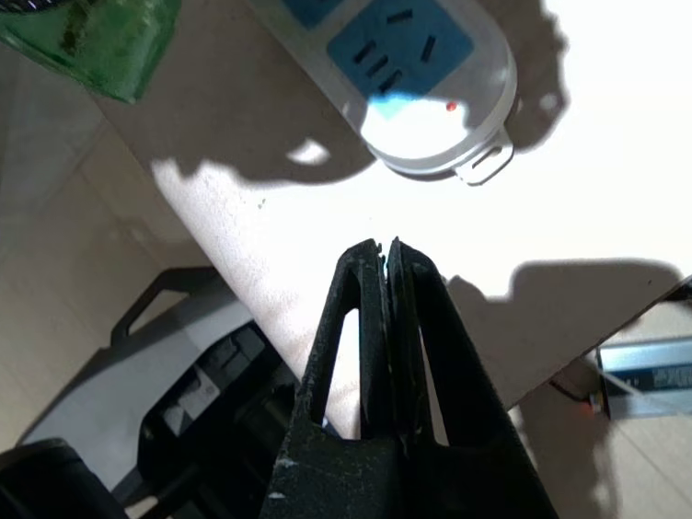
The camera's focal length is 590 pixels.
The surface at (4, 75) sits 125.3 centimeters from the camera.
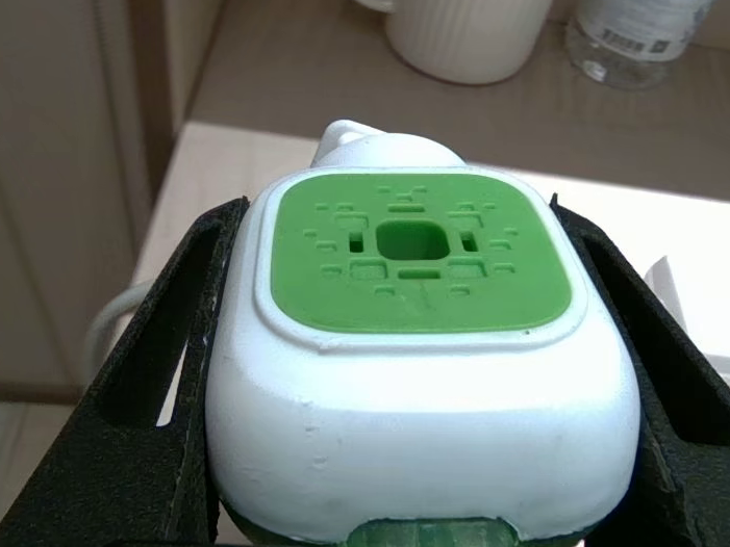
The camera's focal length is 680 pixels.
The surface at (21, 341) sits 84.4 centimeters from the camera.
